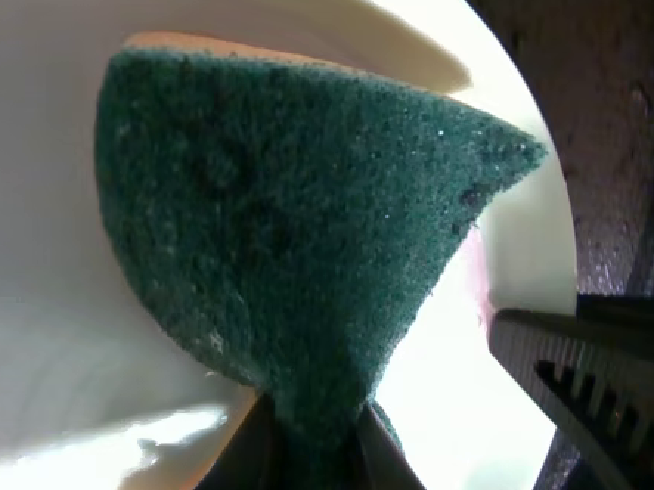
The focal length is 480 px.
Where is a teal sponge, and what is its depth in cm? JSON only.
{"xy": [300, 179], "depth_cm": 8.0}
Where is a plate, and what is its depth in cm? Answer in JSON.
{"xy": [21, 390], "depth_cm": 8.7}
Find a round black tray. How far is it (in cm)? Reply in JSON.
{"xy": [644, 56], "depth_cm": 13.9}
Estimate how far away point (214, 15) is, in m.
0.083
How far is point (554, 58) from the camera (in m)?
0.123
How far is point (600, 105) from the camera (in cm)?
13.6
